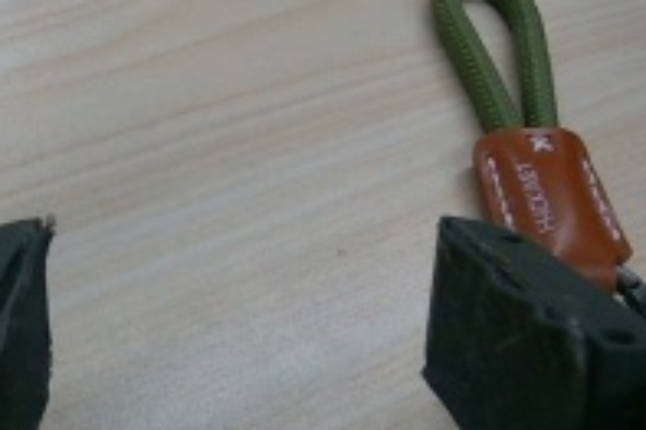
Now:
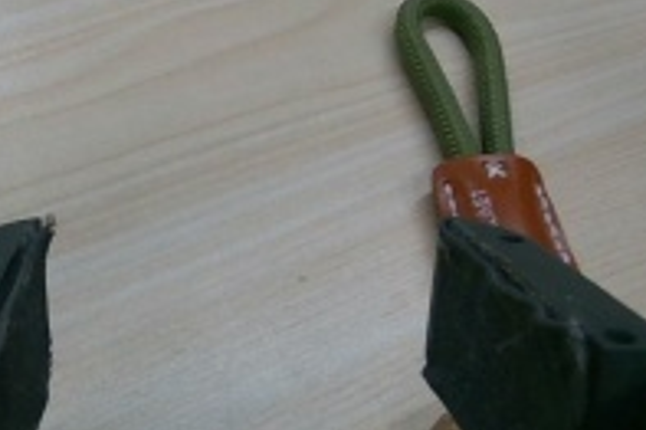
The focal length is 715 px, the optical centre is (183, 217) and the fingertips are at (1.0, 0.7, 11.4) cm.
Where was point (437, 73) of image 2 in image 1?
[477, 45]
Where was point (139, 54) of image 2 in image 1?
[168, 22]
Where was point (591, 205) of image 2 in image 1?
[639, 181]
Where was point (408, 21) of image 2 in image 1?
out of view
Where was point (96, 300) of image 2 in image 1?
[129, 270]
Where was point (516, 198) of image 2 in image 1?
[563, 172]
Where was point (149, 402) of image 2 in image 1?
[185, 375]
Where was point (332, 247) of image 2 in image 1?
[372, 220]
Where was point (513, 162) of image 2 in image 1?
[558, 136]
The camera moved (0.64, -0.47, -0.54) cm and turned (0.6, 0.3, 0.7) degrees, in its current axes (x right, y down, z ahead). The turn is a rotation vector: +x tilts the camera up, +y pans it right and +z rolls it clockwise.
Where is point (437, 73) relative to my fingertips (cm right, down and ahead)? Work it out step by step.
In image 1: (477, 45)
Lens distortion: small
Without the rotation = (477, 45) rotated by (-0.6, -0.3, -0.7) degrees = (470, 50)
Shift in x = 470 - 437 = 33 px
Pixels from centre = 470 - 183 = 287 px
Depth = (focal length × move right - pixels from centre × move ahead) / shift = (715 × 0.64 - 287 × (-0.54)) / 33 = (457.6 - (-154.98)) / 33 = 612.58 / 33 = 18.6 cm
Right of the camera = (x - centre x) × depth / focal length = (437 - 183) × 18.6 / 715 = 6.6 cm
Down from the camera = (y - centre y) × depth / focal length = (73 - 217) × 18.6 / 715 = -3.7 cm
From the fingertips = (right, down, depth) - fingertips = (6.6, -3.7, 18.6) - (1.0, 0.7, 11.4) = (5.6, -4.4, 7.2) cm
Is that point where the fingertips would close? no
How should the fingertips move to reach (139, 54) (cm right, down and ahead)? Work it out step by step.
In image 1: (168, 22)
Lens distortion: small
Without the rotation = (168, 22) rotated by (-0.6, -0.3, -0.7) degrees = (162, 30)
Shift in y = 30 - 54 = -24 px
Pixels from centre = 30 - 217 = -187 px
Depth = (focal length × move down - pixels from centre × move ahead) / shift = (715 × (-0.47) - (-187) × (-0.54)) / (-24) = (-336.05 - 100.98) / (-24) = -437.03 / (-24) = 18.2 cm
Right of the camera = (x - centre x) × depth / focal length = (139 - 183) × 18.2 / 715 = -1.1 cm
Down from the camera = (y - centre y) × depth / focal length = (54 - 217) × 18.2 / 715 = -4.1 cm
From the fingertips = (right, down, depth) - fingertips = (-1.1, -4.1, 18.2) - (1.0, 0.7, 11.4) = (-2.1, -4.8, 6.8) cm
Is that point where the fingertips would close? no
